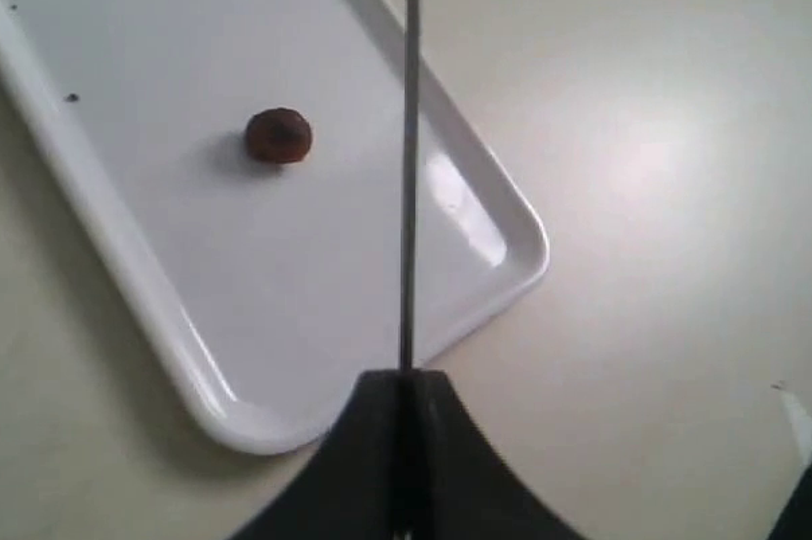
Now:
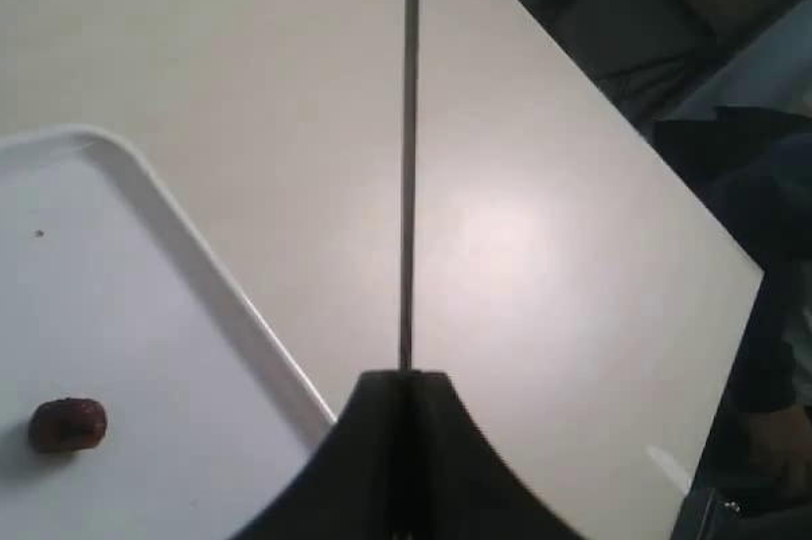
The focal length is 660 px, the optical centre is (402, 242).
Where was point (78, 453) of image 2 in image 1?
[285, 166]
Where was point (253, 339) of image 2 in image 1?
[437, 105]
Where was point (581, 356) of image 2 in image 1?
[772, 189]
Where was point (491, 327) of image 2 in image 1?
[675, 143]
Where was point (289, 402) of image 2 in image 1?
[471, 167]
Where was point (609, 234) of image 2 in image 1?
[809, 79]
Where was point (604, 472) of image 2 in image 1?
[793, 300]
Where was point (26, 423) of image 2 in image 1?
[240, 135]
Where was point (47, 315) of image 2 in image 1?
[254, 49]
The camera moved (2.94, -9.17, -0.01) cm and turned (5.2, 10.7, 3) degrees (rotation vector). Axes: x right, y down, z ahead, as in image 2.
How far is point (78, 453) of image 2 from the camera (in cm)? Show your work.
Match in image 1: (285, 166)
Lens distortion: small
Corrected for the turn = (285, 166) rotated by (-5.2, -10.7, -3) degrees = (151, 234)
Disparity in y = 234 - 453 = -219 px
Pixels from centre = 234 - 242 = -8 px
Depth = (focal length * move down - pixels from centre * move ahead) / disparity = (660 * (-9.17) - (-8) * (-0.01)) / (-219) = (-6052.2 - 0.08) / (-219) = -6052.28 / (-219) = 27.6 cm
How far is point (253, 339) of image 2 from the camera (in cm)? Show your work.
Match in image 1: (437, 105)
Lens distortion: small
Corrected for the turn = (437, 105) rotated by (-5.2, -10.7, -3) degrees = (308, 167)
Disparity in y = 167 - 339 = -172 px
Pixels from centre = 167 - 242 = -75 px
Depth = (focal length * move down - pixels from centre * move ahead) / disparity = (660 * (-9.17) - (-75) * (-0.01)) / (-172) = (-6052.2 - 0.75) / (-172) = -6052.95 / (-172) = 35.2 cm
